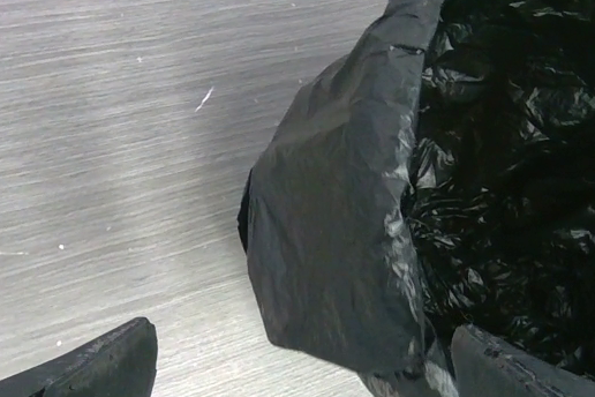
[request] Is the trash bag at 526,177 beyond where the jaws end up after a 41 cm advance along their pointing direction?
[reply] No
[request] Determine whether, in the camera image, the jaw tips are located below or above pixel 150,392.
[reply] Above
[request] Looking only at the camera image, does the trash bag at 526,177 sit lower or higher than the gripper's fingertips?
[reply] Higher
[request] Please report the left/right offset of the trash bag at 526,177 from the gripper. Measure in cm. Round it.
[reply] 16 cm to the right
